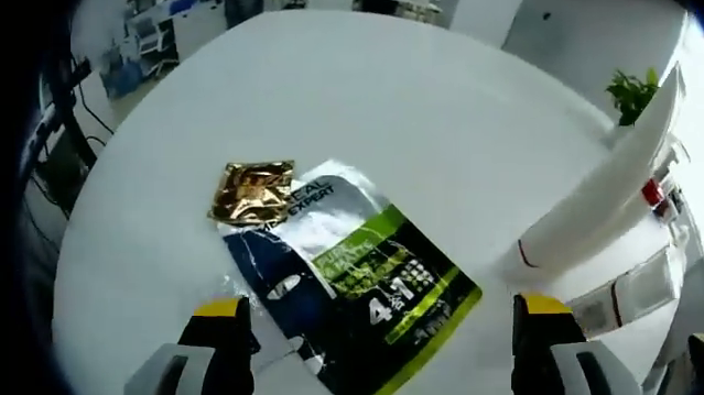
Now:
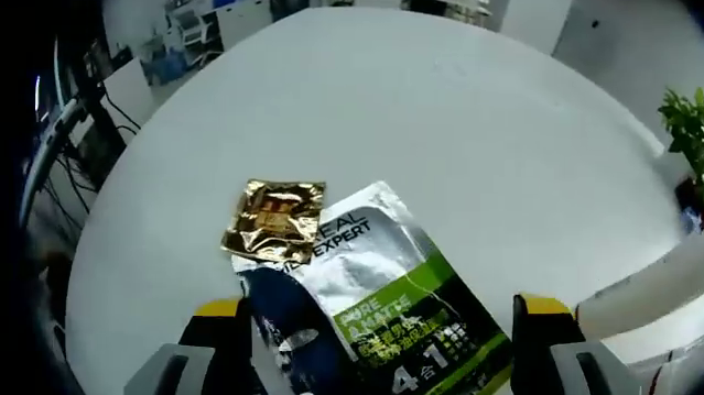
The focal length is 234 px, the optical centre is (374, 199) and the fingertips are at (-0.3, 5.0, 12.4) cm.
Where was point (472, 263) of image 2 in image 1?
[424, 214]
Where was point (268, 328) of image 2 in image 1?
[257, 281]
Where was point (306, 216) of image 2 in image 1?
[280, 186]
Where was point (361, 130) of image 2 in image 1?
[321, 118]
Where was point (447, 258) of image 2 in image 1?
[400, 209]
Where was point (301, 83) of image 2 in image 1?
[265, 82]
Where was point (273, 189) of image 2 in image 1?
[250, 169]
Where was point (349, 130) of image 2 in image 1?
[311, 118]
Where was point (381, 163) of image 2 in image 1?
[342, 144]
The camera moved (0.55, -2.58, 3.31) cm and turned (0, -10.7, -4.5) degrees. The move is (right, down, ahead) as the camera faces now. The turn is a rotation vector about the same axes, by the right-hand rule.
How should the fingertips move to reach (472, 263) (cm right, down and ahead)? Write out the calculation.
Match in image 1: (424, 214)
Lens distortion: too large to triangulate
Depth by eye ≈ 13.7 cm
Right of the camera ≈ 6.2 cm
Down from the camera ≈ 4.1 cm
Offset = (right, down, depth) - fingertips = (6.2, 4.1, 13.7) - (-0.3, 5.0, 12.4) = (6.5, -0.9, 1.3) cm
Would the fingertips close on that exact spot? no
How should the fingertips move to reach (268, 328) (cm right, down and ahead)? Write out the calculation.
Match in image 1: (257, 281)
Lens distortion: too large to triangulate
Depth by eye ≈ 10.6 cm
Right of the camera ≈ -5.9 cm
Down from the camera ≈ 7.2 cm
Offset = (right, down, depth) - fingertips = (-5.9, 7.2, 10.6) - (-0.3, 5.0, 12.4) = (-5.6, 2.2, -1.8) cm
Would the fingertips close on that exact spot? no
